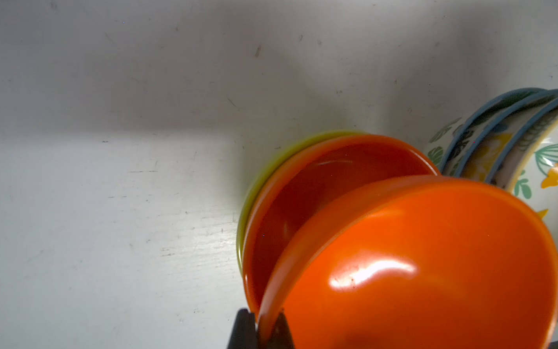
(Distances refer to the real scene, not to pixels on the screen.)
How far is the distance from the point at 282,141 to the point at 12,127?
0.161 meters

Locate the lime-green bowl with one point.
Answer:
(256, 190)

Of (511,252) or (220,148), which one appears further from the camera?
(220,148)

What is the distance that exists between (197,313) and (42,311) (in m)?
0.102

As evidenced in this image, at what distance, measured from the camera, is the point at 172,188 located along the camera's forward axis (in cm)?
17.4

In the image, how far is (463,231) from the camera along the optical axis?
0.114 m

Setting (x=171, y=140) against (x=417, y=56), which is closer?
(x=171, y=140)

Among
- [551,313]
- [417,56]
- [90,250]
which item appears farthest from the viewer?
[417,56]

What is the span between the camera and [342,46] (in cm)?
18.3

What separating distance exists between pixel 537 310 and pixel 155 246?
0.200m

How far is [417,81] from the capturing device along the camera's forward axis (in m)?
0.204

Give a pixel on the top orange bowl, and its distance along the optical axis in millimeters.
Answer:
(416, 294), 130 millimeters

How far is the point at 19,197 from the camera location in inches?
5.93

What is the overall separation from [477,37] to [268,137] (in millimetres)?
176

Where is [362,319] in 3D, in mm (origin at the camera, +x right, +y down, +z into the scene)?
(40, 67, 132)

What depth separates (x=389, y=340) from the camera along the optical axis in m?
0.131

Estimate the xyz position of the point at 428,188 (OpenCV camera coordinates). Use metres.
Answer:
(0.047, 0.004, 0.086)

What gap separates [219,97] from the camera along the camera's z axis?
6.64 inches

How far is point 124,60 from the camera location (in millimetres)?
150
